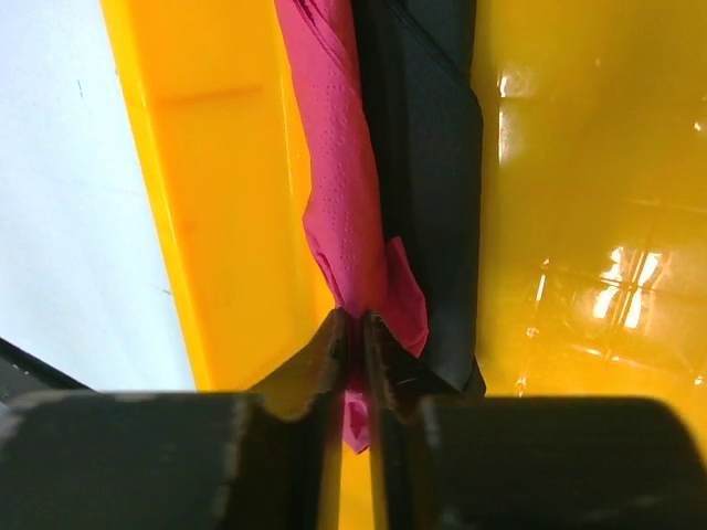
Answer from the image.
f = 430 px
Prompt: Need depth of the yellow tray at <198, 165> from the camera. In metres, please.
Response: Roughly 0.144 metres from the viewpoint.

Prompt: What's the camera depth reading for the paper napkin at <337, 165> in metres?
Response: Roughly 0.130 metres from the viewpoint.

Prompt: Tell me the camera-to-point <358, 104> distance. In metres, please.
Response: It's roughly 0.129 metres from the lens.

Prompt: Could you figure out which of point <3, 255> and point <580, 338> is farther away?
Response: Point <3, 255> is further.

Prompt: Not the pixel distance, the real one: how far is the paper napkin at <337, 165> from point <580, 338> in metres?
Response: About 0.105 metres, straight-line.

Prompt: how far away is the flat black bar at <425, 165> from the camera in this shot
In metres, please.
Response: Close to 0.144 metres.

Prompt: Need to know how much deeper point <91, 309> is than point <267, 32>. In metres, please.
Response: Estimated 0.202 metres.

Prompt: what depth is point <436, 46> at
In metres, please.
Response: About 0.128 metres from the camera.

